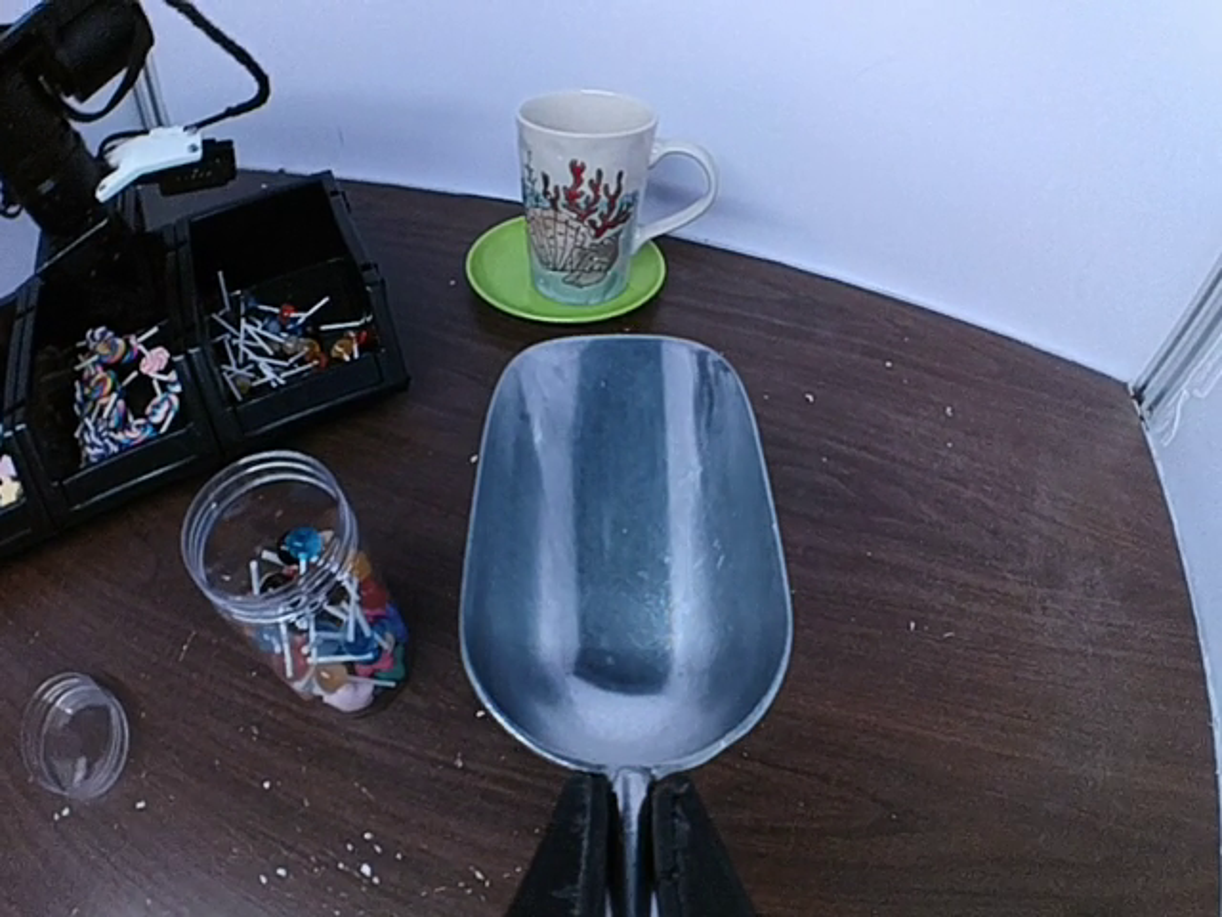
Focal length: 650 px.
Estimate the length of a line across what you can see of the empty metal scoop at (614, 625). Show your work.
Actual span ≈ 5.7 cm
Endpoints: (461, 625), (791, 625)
Span in the image = 791 - 461 = 330 px
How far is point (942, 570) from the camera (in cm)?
34.6
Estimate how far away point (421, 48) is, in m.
0.494
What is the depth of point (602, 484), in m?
0.145
